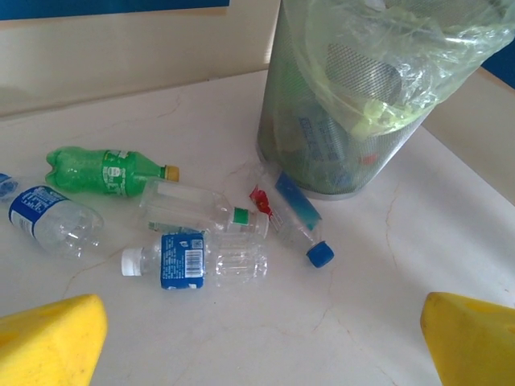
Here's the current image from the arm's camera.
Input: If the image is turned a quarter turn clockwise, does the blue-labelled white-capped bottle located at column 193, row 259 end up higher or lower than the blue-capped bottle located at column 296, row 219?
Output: Higher
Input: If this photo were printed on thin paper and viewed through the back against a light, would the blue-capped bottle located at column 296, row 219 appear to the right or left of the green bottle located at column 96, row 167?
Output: Left
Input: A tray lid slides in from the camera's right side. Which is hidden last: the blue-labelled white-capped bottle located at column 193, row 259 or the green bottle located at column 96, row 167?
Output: The green bottle
